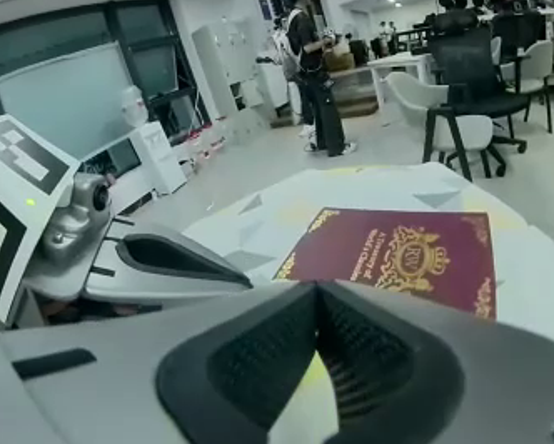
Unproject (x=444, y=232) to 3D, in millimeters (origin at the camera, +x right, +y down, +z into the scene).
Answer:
(180, 19, 242)

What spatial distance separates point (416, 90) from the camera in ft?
3.771

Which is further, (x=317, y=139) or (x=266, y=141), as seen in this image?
(x=266, y=141)

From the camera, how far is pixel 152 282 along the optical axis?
0.145 metres

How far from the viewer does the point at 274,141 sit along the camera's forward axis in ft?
10.850

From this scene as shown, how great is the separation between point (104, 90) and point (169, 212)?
184.4cm

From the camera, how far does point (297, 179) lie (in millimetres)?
583

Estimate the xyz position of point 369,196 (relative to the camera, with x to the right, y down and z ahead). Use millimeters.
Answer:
(165, -42, 430)

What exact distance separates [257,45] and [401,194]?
13.688ft

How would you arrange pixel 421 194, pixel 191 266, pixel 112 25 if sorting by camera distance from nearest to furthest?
pixel 191 266 → pixel 421 194 → pixel 112 25

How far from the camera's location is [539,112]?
4.818 feet

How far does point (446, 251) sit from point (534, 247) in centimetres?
14.0

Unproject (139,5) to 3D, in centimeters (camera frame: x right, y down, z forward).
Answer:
(-215.5, -291.4, 262.7)

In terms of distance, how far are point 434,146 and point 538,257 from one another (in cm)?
100.7

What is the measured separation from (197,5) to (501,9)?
4.047m

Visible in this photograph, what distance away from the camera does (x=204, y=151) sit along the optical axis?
3294 mm

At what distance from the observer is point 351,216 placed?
329 millimetres

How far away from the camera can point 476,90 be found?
130.2cm

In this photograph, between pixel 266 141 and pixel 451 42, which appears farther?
pixel 266 141

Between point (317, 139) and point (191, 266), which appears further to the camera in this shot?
point (317, 139)

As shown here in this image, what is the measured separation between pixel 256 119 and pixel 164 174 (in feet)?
5.612

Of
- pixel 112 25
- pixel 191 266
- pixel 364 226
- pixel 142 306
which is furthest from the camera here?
pixel 112 25

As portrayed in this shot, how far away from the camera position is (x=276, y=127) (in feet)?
12.748
